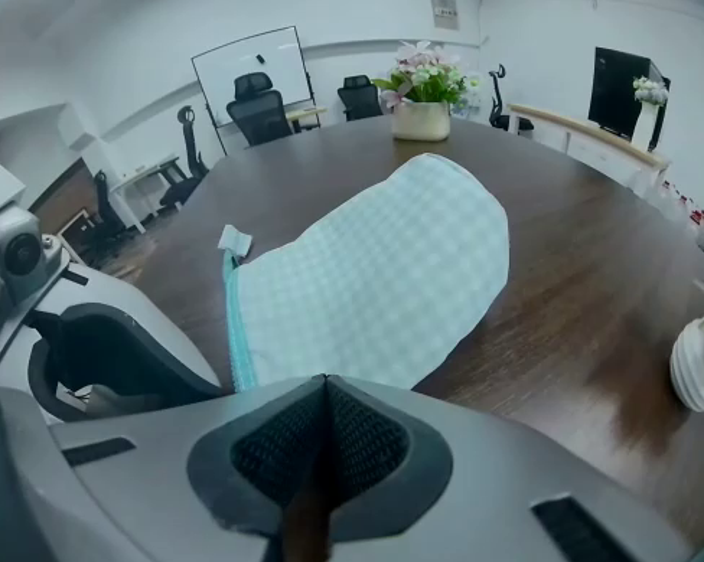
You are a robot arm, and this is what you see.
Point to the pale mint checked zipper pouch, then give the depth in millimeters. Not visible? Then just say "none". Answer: (394, 262), 125 millimetres
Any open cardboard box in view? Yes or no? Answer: No
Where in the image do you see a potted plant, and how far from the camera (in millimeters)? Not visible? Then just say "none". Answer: (423, 103), 358 millimetres
